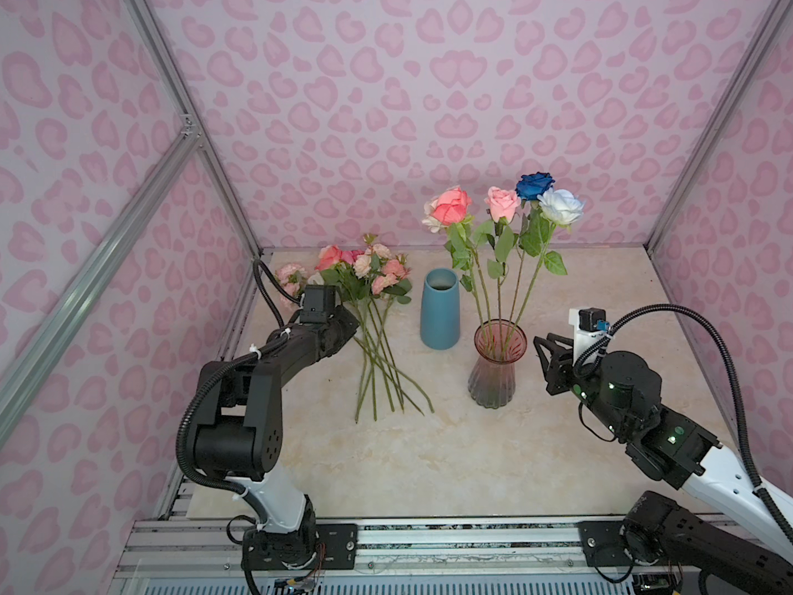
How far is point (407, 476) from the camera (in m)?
0.834
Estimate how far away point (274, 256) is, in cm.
123.8
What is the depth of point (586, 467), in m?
0.841
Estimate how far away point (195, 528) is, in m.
0.784
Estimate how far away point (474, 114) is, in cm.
96.4
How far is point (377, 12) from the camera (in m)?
0.814
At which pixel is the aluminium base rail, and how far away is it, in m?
(346, 556), 0.735 m
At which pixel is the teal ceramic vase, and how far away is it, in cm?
(440, 307), 91.2 cm
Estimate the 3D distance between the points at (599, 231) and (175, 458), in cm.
122.5
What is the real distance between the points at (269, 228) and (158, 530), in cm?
76.2
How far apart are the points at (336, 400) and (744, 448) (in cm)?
74.0
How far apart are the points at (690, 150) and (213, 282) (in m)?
1.248
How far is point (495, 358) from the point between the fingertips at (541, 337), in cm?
9.0
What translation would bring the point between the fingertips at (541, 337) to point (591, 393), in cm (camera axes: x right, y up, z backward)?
4.0, -6.6, 12.4
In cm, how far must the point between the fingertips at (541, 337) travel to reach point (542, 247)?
16.0
